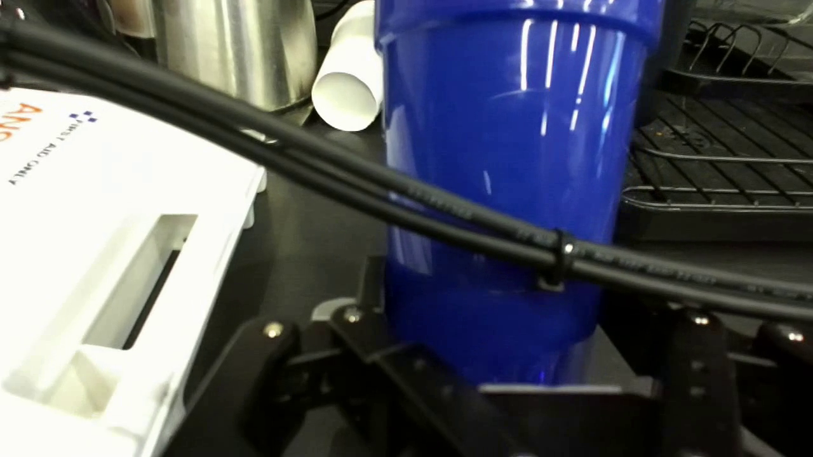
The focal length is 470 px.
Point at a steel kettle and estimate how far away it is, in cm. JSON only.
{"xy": [241, 51], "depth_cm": 33.5}
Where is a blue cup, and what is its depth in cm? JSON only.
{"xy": [495, 146], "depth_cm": 10.9}
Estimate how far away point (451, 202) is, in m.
0.101
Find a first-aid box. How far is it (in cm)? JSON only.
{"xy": [147, 158], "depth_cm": 22.6}
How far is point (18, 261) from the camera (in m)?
0.161
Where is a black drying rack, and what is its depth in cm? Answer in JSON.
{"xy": [717, 223], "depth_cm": 26.9}
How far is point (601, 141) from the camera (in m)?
0.113
